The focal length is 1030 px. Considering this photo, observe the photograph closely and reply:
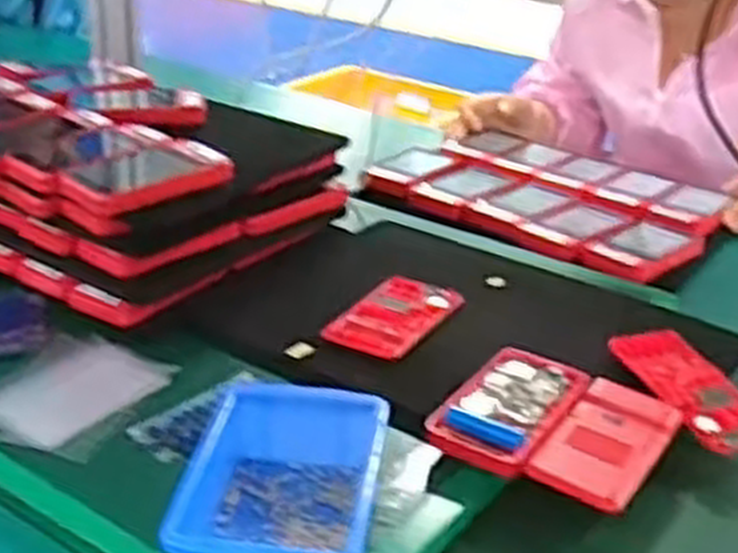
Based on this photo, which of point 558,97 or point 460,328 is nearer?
point 460,328

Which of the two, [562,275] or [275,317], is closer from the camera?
[275,317]

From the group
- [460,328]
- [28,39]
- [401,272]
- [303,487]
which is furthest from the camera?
[28,39]

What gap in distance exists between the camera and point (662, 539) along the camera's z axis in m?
0.637

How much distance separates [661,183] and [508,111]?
0.679 ft

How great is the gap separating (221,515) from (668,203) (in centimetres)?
64.4

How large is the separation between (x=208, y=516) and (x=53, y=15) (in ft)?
4.756

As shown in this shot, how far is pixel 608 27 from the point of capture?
1271 millimetres

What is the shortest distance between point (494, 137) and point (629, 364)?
21.56 inches

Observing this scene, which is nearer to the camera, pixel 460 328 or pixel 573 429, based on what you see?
pixel 573 429

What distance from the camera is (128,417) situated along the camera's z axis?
0.680 m

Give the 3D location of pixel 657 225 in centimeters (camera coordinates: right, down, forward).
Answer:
(27.8, -4.9, 100.2)

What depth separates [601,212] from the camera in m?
1.029

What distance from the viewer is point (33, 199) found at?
32.09 inches

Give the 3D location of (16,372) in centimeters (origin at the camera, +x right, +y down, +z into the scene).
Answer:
(-24.6, 6.7, 71.8)

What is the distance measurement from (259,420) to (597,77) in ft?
2.693

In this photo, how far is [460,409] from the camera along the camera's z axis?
0.666 meters

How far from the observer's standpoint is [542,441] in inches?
25.50

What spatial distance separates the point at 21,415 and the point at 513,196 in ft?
1.851

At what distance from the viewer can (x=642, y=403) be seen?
0.695 meters

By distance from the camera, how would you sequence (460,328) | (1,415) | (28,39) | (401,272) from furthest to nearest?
1. (28,39)
2. (401,272)
3. (460,328)
4. (1,415)

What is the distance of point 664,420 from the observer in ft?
2.231

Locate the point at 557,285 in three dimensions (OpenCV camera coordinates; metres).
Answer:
(0.158, 0.008, 0.872)
